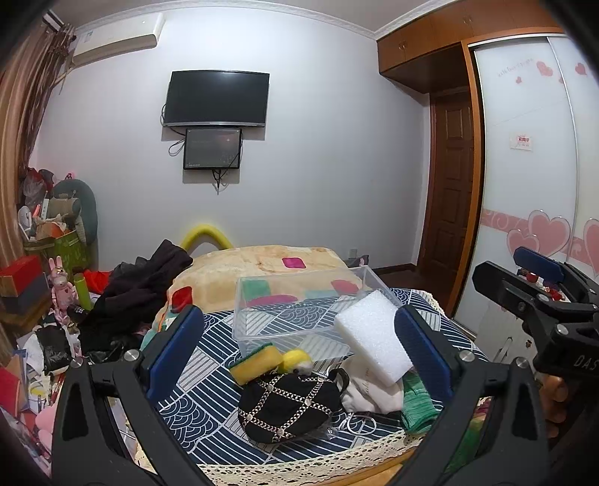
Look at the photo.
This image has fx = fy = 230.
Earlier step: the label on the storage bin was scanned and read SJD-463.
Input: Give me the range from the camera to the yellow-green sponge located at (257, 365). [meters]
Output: 0.242
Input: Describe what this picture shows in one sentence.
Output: A cluttered room seen past black gripper arms, with a blue patterned cloth holding a clear bin and various small items in front, and two dark screens on the far wall.
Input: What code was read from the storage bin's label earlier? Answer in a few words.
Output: SJD-463
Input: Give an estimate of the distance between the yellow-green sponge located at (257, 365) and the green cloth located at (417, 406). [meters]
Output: 0.208
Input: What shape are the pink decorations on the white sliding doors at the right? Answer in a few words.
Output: Heart shapes
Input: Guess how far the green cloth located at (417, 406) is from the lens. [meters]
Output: 0.201
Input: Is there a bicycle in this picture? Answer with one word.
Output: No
